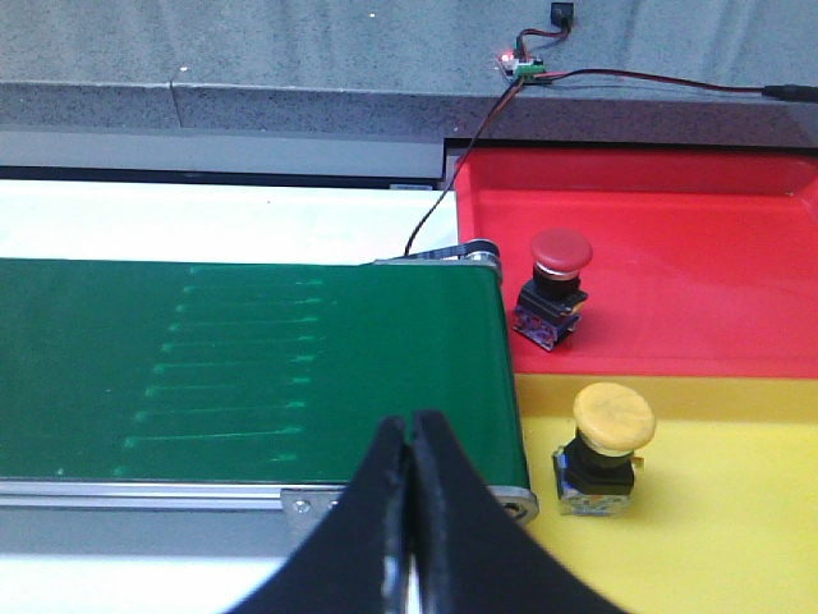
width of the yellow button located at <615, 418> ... 36 millimetres
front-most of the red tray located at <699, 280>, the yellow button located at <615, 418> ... the yellow button
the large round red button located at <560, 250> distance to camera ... 384 millimetres
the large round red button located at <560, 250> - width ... 36 millimetres
